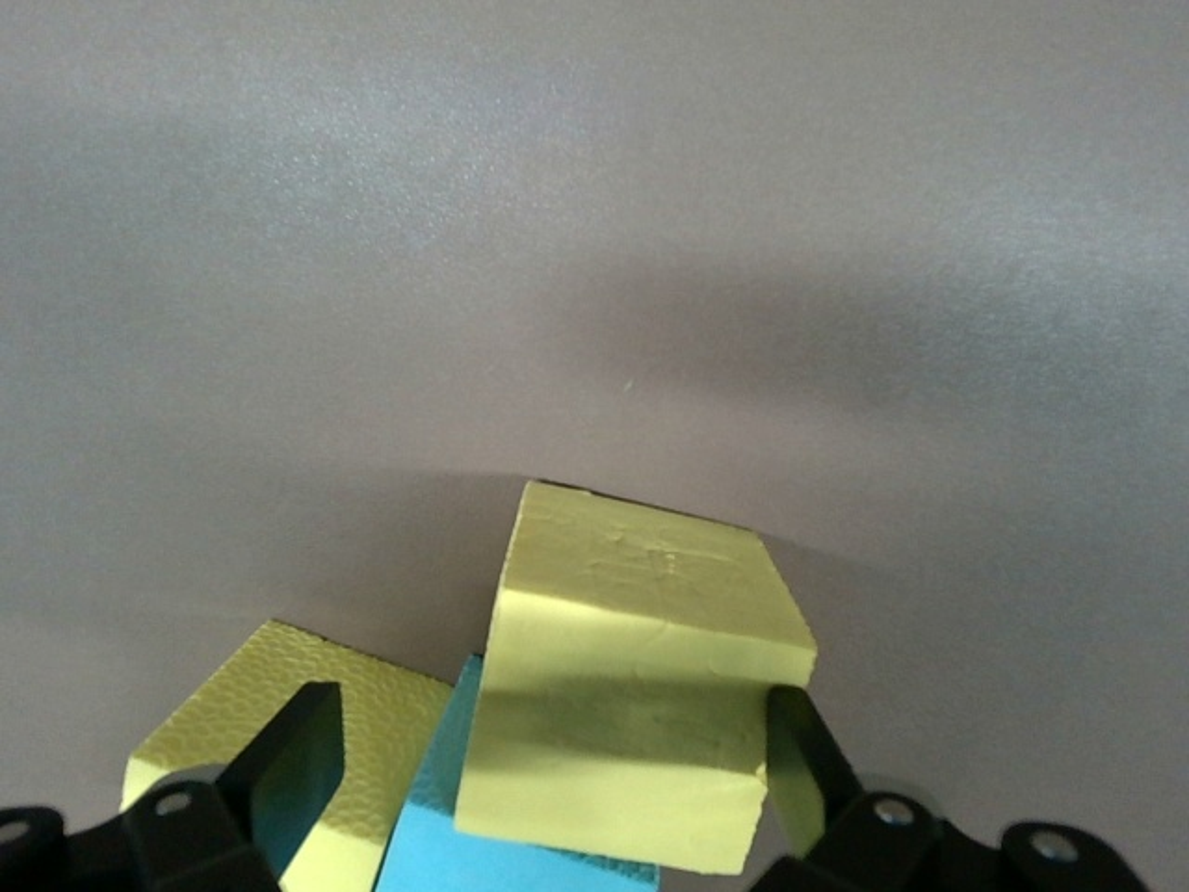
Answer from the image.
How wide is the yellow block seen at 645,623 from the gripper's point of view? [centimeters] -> 6
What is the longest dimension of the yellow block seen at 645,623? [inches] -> 3
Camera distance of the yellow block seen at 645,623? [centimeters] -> 14
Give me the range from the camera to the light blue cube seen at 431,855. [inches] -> 6
